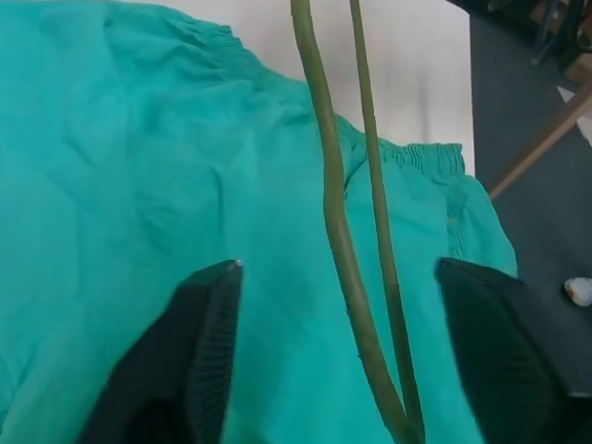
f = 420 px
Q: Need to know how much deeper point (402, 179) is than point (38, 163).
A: In this image, point (402, 179) is behind point (38, 163) by roughly 8.4 centimeters.
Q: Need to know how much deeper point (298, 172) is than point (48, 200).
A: In this image, point (298, 172) is behind point (48, 200) by roughly 5.7 centimeters.
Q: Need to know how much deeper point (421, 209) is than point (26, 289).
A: In this image, point (421, 209) is behind point (26, 289) by roughly 10.4 centimeters.
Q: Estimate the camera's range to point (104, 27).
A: Seen from the camera, point (104, 27) lies at a depth of 25.4 centimeters.
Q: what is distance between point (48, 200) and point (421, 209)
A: A straight line from point (48, 200) to point (421, 209) would be 20.7 centimeters long.
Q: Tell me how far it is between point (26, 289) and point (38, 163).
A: Between point (26, 289) and point (38, 163), the distance is 6.6 centimeters.
